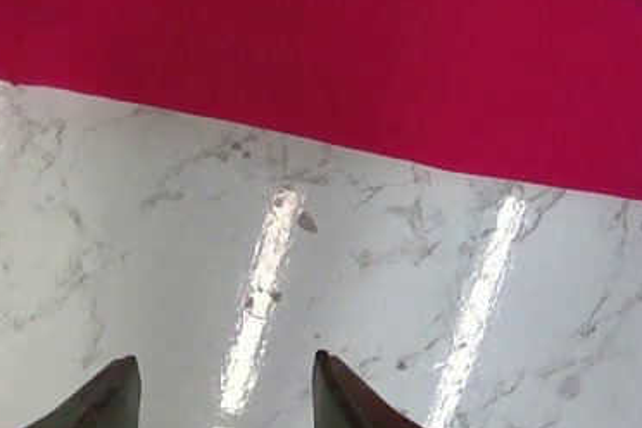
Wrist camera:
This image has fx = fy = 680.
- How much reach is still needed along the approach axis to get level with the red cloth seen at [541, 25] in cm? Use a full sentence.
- To be level with the red cloth, the gripper must still advance 17.6cm.
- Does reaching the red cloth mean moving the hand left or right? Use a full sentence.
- Horizontally, the red cloth is offset from the gripper to the right.
